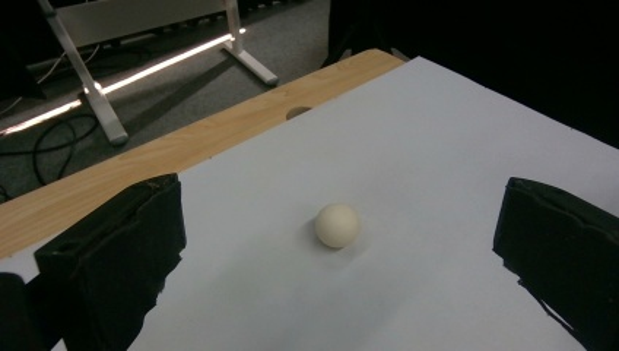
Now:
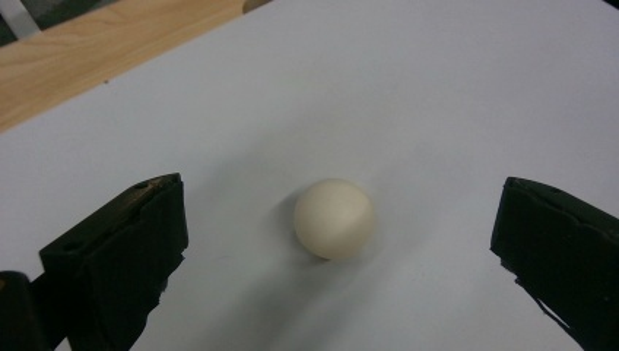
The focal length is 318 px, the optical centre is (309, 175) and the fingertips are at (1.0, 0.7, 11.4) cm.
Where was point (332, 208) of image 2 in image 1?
[334, 216]
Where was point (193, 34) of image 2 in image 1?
[256, 132]
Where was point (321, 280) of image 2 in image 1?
[329, 262]
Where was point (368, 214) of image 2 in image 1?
[355, 221]
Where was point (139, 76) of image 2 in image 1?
[228, 154]
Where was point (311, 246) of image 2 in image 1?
[324, 240]
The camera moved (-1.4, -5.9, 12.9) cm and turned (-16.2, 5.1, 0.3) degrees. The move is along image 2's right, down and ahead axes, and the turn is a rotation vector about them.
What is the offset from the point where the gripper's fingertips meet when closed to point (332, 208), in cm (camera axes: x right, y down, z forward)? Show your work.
In image 1: (334, 216)
Lens distortion: small
Without the rotation = (334, 216) rotated by (16.2, -5.1, -0.3) degrees = (305, 125)
Parallax in y = 125 − 208 = -83 px
Pixels from centre = 125 − 175 = -50 px
Depth = (focal length × move down − pixels from centre × move ahead) / parallax = (318 × (-5.9) − (-50) × 12.9) / (-83) = (-1876.2 − (-645)) / (-83) = -1231.2 / (-83) = 14.8 cm
Right of the camera = (x − centre x) × depth / focal length = (332 − 309) × 14.8 / 318 = 1.1 cm
Down from the camera = (y − centre y) × depth / focal length = (208 − 175) × 14.8 / 318 = 1.5 cm
Offset = (right, down, depth) − fingertips = (1.1, 1.5, 14.8) − (1.0, 0.7, 11.4) = (0.1, 0.8, 3.4) cm
If I closed now, would that point be between the fingertips? no
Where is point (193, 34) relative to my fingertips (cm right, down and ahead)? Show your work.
In image 1: (256, 132)
Lens distortion: small
Without the rotation = (256, 132) rotated by (16.2, -5.1, -0.3) degrees = (220, 32)
Parallax in x = 220 − 193 = 27 px
Pixels from centre = 220 − 309 = -89 px
Depth = (focal length × move right − pixels from centre × move ahead) / parallax = (318 × (-1.4) − (-89) × 12.9) / 27 = (-445.2 − (-1148.1)) / 27 = 702.9 / 27 = 26.0 cm
Right of the camera = (x − centre x) × depth / focal length = (193 − 309) × 26.0 / 318 = -9.5 cm
Down from the camera = (y − centre y) × depth / focal length = (34 − 175) × 26.0 / 318 = -11.5 cm
Offset = (right, down, depth) − fingertips = (-9.5, -11.5, 26.0) − (1.0, 0.7, 11.4) = (-10.5, -12.2, 14.6) cm
If I closed now, would that point be between the fingertips? no
